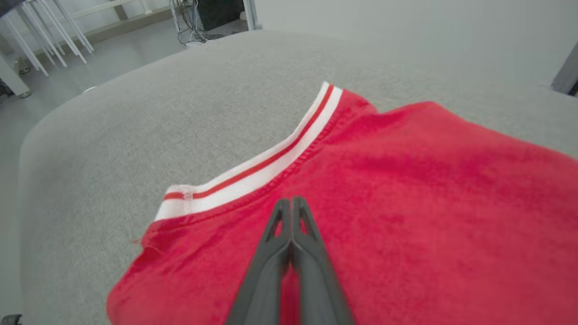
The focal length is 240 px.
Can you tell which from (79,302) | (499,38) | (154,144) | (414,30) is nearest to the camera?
(79,302)

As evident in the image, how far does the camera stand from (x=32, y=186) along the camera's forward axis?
8.30 inches

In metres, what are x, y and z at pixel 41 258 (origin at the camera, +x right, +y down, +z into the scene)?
(-0.172, 0.067, 0.155)

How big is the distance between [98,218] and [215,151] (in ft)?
0.321

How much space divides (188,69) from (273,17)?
26.35 inches

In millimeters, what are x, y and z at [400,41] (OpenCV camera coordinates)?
(276, -300, 590)

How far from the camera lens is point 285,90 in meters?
0.277

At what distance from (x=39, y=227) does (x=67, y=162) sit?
7.0 centimetres

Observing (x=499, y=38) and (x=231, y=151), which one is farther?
(x=499, y=38)

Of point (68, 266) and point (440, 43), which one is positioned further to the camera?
point (440, 43)

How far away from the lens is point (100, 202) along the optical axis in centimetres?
17.8

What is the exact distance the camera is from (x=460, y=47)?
50.5 cm

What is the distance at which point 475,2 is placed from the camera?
449 millimetres

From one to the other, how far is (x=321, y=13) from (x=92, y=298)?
0.815 meters

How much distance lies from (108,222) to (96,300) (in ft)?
0.173

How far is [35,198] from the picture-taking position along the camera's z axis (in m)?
0.198

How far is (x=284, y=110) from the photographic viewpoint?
0.242 metres

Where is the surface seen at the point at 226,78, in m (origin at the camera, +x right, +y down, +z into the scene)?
(-0.082, -0.110, 0.312)

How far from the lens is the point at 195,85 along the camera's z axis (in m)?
0.300

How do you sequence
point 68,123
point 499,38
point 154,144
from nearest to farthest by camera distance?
point 154,144, point 68,123, point 499,38

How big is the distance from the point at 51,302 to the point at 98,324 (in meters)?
0.042

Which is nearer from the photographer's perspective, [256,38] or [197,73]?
[197,73]

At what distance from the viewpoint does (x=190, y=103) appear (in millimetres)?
264
